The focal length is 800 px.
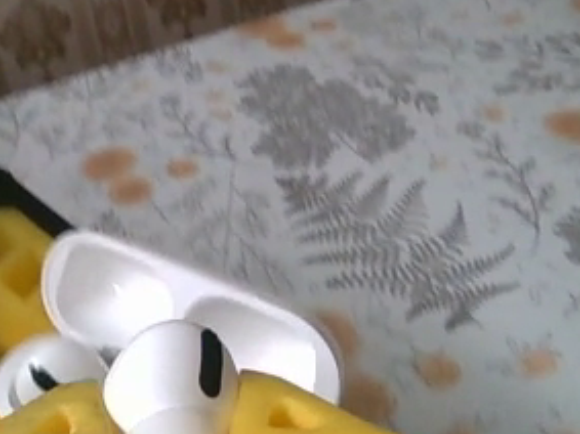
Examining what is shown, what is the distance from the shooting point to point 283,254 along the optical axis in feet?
1.499

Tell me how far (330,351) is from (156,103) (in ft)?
1.626

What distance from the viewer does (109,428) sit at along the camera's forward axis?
82mm

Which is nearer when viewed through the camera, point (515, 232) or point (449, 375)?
point (449, 375)

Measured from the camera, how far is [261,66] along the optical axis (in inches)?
24.97

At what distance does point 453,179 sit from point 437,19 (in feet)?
0.726

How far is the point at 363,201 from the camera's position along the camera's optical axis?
0.488 metres

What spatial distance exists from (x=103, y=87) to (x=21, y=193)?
1.558 feet

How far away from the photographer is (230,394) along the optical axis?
8.7cm

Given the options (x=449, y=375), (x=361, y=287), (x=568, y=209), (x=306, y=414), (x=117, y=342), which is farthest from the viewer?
(x=568, y=209)

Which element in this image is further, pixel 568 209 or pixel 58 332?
pixel 568 209

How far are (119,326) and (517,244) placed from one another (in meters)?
0.338

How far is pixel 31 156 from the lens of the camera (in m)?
0.559

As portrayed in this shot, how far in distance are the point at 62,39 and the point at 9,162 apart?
0.639 feet

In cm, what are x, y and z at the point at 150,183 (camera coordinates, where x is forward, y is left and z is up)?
(52.1, 9.2, 2.2)

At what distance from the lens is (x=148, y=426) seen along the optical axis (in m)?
0.081

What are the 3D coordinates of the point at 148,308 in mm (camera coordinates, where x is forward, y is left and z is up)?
(143, 25, -16)

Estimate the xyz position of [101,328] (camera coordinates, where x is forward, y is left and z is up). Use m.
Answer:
(0.147, 0.035, -0.021)

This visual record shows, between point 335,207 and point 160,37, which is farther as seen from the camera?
point 160,37

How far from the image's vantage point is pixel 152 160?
54.3 cm

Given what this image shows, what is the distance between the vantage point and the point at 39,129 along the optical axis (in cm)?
58.8

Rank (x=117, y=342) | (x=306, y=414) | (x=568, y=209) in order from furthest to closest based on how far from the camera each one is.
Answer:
(x=568, y=209)
(x=117, y=342)
(x=306, y=414)
